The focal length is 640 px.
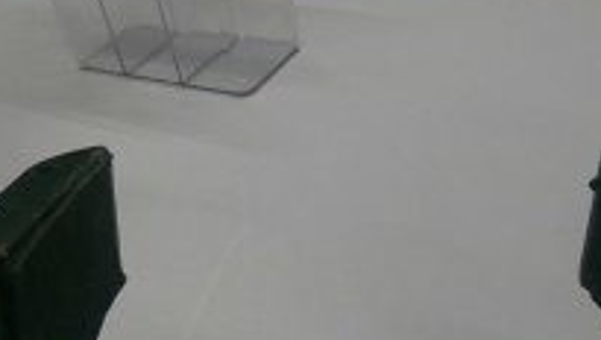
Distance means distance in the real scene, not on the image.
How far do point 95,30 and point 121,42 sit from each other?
0.02 metres

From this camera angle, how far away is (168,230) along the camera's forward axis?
0.827ft

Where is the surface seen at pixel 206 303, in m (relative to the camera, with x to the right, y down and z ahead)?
(-0.032, 0.046, 0.219)

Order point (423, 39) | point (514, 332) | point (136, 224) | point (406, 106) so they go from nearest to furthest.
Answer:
point (514, 332) < point (136, 224) < point (406, 106) < point (423, 39)

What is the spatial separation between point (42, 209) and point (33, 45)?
14.77 inches

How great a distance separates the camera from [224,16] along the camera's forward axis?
307 mm

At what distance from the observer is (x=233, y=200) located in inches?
10.27

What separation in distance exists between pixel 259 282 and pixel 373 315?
4.3cm

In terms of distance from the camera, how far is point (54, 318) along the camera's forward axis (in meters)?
0.08

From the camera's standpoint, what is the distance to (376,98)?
1.005 feet

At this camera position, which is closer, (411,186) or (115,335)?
(115,335)

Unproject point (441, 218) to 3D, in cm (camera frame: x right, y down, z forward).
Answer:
(5.2, 1.8, 23.7)

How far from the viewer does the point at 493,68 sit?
0.31 metres

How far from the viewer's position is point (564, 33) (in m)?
0.33

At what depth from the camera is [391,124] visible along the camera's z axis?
289mm

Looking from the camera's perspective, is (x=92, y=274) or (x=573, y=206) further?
(x=573, y=206)

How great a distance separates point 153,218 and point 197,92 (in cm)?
9.7

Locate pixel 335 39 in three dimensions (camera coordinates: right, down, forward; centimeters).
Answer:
(2.0, -7.4, 36.1)

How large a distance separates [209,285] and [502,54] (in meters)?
0.19

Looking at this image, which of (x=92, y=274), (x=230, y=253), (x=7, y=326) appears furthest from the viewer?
(x=230, y=253)

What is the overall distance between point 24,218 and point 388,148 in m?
0.21

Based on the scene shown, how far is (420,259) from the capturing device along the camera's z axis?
222mm

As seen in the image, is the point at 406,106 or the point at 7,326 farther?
the point at 406,106
